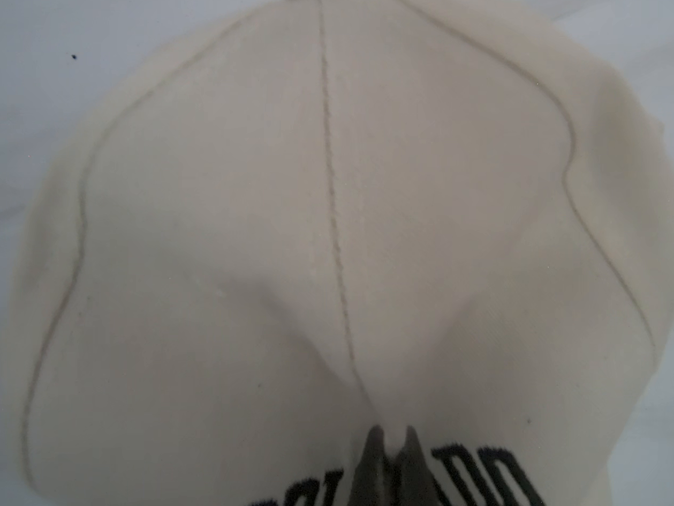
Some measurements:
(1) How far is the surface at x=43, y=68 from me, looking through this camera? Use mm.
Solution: 183
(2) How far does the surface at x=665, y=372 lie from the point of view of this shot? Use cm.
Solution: 12.7
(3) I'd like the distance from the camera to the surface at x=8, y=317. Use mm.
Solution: 152
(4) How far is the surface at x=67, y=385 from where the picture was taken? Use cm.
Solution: 14.3
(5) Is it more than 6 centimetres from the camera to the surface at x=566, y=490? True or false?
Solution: True
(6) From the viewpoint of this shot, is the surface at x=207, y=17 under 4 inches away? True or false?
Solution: False
